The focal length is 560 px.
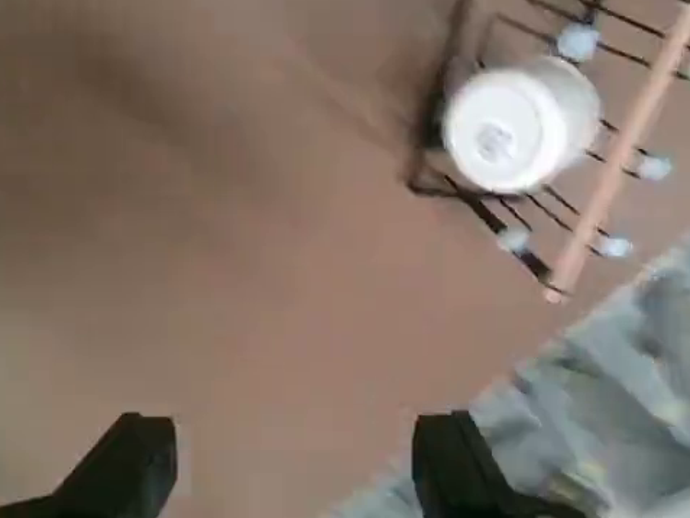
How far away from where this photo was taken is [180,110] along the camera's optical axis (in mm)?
465

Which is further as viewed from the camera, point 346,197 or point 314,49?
point 346,197

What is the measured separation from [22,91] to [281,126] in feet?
0.68

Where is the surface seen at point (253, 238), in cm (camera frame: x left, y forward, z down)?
(9.0, 55.4, -2.1)

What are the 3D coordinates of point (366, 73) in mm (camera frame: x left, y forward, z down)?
(-19, 488, -163)

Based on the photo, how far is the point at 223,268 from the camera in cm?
56.5

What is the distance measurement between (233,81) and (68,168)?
159mm

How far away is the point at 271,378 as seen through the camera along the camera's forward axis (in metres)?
0.67

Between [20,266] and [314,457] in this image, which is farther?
[314,457]

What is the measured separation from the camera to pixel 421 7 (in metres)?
0.47

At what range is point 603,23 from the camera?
0.52m

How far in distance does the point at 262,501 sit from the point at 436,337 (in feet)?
1.18

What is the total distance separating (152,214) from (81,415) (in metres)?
0.28

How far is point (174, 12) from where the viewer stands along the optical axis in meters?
0.42

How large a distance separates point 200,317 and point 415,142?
28.7 cm

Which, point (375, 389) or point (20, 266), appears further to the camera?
point (375, 389)

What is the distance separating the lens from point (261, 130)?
493 millimetres

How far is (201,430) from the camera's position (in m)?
0.69

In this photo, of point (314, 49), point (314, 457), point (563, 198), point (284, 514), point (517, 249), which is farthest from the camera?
point (284, 514)

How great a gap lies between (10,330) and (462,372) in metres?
0.54

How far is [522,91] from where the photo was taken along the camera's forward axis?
0.37 metres

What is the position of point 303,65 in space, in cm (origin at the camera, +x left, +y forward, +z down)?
(3.6, 47.0, -16.4)

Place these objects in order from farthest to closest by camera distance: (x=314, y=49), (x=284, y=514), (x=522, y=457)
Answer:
(x=522, y=457) > (x=284, y=514) > (x=314, y=49)
